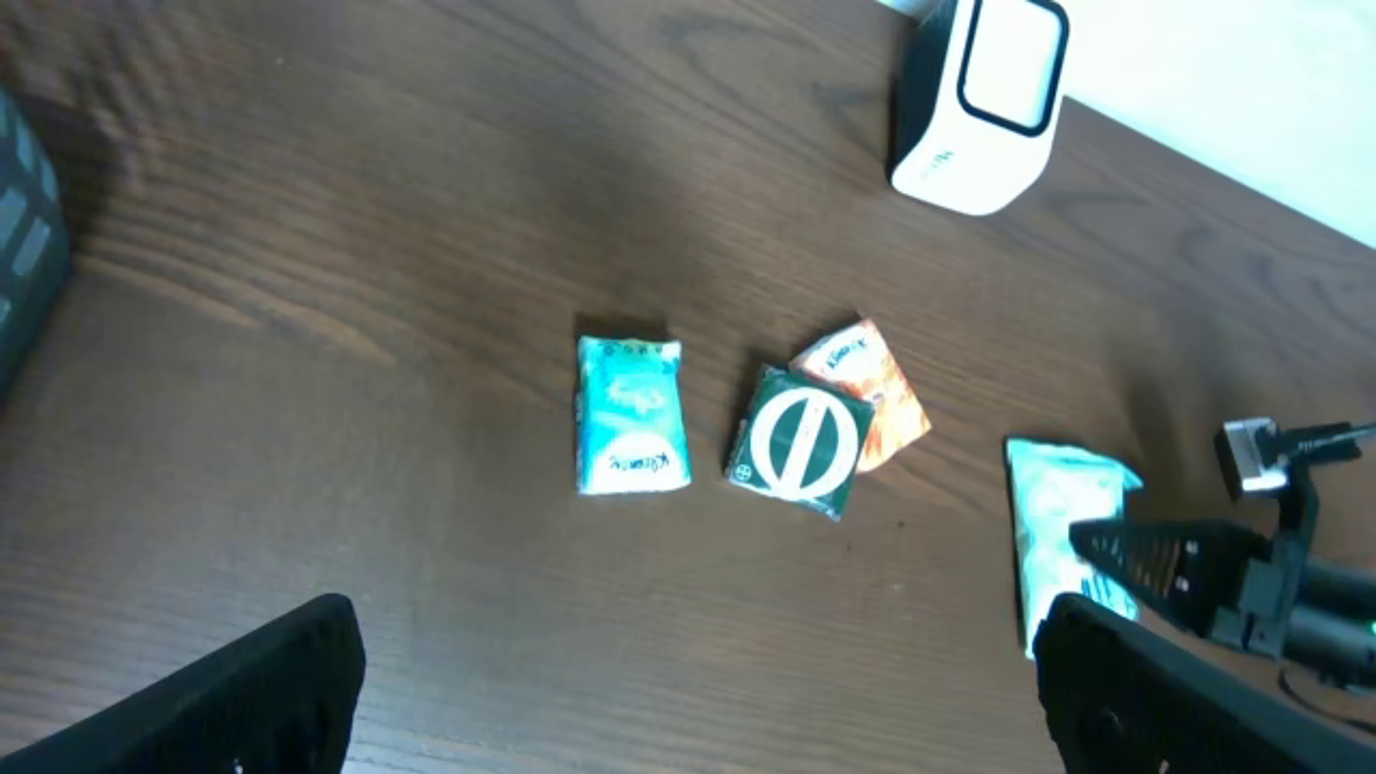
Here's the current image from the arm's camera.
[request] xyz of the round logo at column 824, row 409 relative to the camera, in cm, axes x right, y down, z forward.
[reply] 6.7, 1.1, 36.0
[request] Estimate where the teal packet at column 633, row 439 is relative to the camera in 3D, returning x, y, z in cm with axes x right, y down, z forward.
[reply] -2.9, 2.4, 33.0
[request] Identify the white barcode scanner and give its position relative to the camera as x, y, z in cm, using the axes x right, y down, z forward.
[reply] 16.8, -16.2, 41.4
